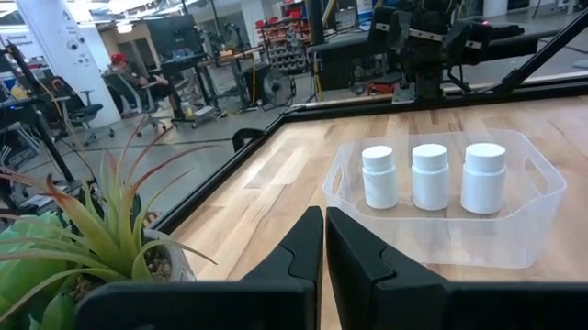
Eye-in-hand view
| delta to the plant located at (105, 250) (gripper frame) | left 99 mm, down 27 mm and forward 19 mm |
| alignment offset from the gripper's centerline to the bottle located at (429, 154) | right 132 mm and down 40 mm |
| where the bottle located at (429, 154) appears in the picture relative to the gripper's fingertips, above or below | above |
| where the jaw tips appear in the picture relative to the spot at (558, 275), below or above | above |
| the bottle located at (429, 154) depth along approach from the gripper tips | 208 mm |
